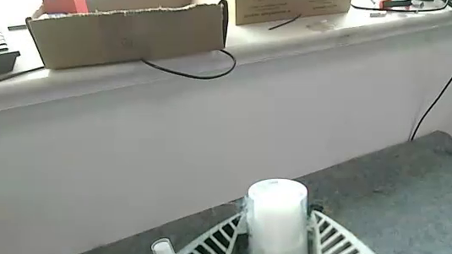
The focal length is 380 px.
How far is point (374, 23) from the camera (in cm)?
53.8
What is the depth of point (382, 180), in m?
0.662
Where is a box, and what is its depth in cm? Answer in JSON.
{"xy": [176, 17], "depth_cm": 36.7}
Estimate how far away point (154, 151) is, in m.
0.503
